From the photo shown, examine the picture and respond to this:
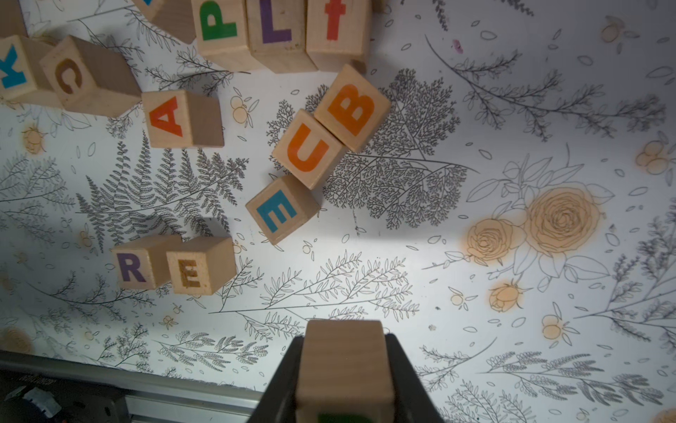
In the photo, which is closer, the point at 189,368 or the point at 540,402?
the point at 540,402

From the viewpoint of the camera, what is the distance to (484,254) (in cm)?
15.5

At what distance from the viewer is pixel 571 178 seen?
0.138 m

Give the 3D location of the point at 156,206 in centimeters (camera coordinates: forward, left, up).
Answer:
(18.6, 14.6, 0.5)

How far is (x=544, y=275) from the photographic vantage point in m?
0.152

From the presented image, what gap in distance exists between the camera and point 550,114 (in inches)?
5.25

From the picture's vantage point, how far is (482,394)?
0.577 feet

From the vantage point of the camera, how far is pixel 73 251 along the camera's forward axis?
8.21 inches

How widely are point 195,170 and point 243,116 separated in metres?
0.054

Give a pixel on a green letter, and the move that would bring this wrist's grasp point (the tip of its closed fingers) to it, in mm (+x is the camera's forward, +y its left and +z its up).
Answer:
(344, 348), offset (-12, 0, 6)

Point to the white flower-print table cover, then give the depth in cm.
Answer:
(512, 110), 13.6 cm

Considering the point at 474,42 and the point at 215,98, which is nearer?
the point at 474,42

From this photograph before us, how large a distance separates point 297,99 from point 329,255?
101mm

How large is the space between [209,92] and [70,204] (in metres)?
0.159

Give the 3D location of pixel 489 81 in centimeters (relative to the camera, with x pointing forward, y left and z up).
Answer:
(13.5, -8.5, 7.0)

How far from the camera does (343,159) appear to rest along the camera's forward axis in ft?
0.514

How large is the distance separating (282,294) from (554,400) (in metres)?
0.208

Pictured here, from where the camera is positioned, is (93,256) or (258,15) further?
(93,256)

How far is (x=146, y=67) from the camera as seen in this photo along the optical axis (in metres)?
0.164
